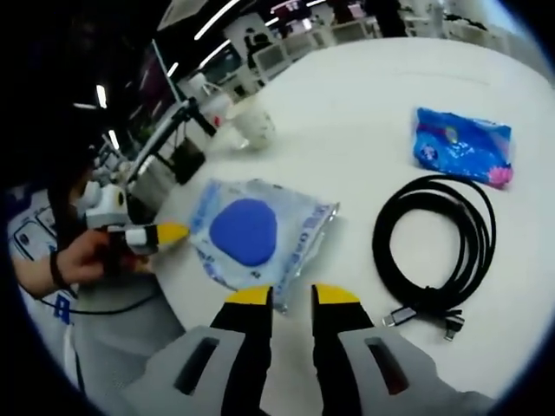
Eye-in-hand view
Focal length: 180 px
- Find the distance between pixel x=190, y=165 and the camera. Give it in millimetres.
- Approximately 411mm
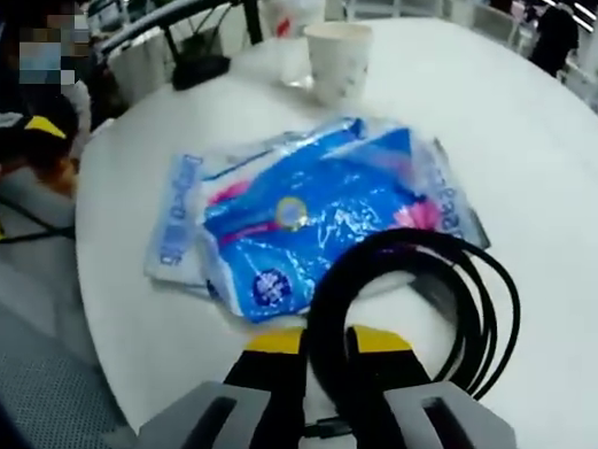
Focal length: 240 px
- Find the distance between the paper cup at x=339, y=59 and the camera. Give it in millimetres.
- Approximately 168mm
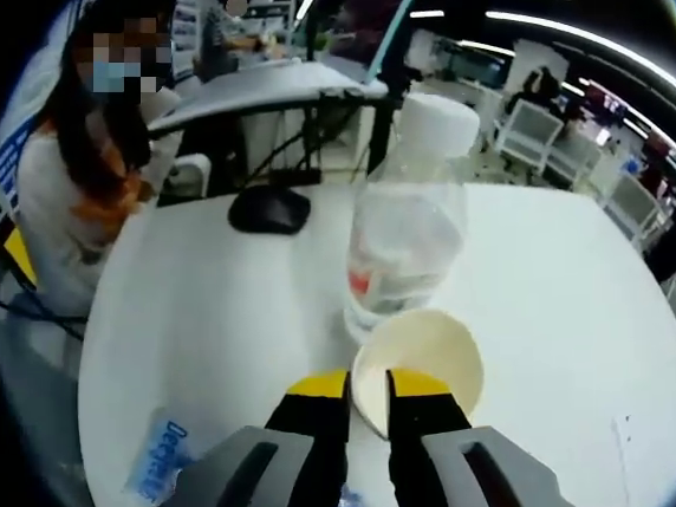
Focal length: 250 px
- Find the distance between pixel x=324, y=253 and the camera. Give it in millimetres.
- Approximately 257mm
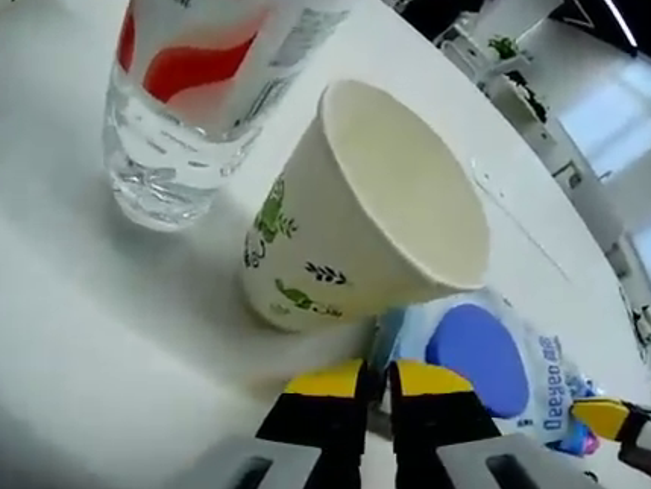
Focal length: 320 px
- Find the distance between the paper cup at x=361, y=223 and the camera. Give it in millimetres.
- Approximately 68mm
